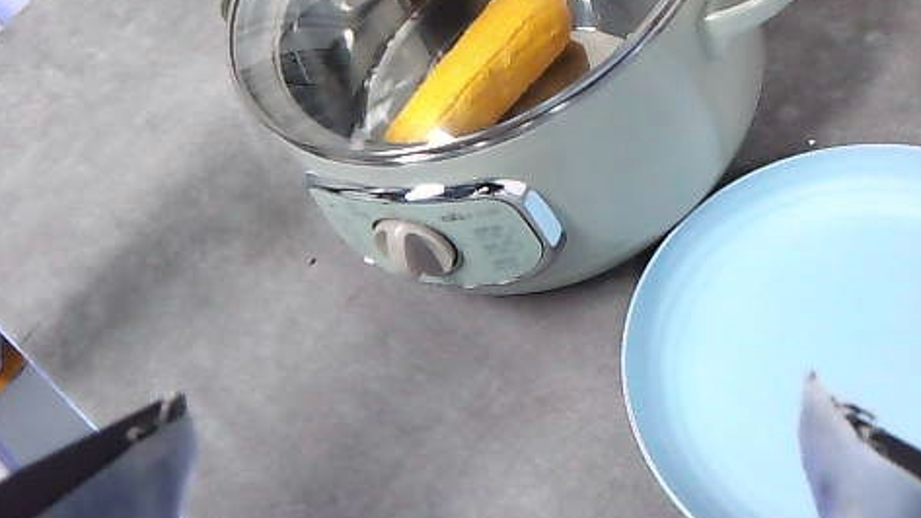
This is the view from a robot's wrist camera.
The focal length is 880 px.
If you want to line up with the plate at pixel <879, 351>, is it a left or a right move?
right
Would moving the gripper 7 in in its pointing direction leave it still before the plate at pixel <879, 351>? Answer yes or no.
yes
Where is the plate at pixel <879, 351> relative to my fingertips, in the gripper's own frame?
right 6.4 in, down 4.2 in, forward 8.7 in
